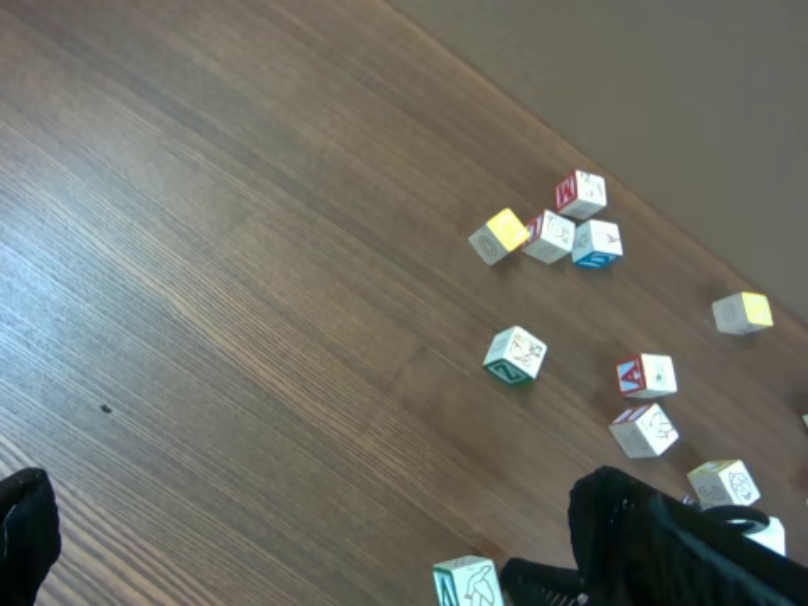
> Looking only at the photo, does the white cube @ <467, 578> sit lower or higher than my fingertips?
Lower
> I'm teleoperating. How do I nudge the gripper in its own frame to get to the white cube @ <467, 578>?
Right by 9.0 centimetres, down by 22.8 centimetres, forward by 15.7 centimetres
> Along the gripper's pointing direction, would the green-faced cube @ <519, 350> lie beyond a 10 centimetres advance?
Yes
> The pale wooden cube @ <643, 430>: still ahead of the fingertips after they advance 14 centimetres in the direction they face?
Yes
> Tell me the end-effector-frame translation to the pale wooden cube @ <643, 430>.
Right by 24.4 centimetres, down by 19.5 centimetres, forward by 25.9 centimetres
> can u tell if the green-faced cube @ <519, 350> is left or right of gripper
Right
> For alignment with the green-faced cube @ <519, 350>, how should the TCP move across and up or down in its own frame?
Right by 14.5 centimetres, down by 13.7 centimetres
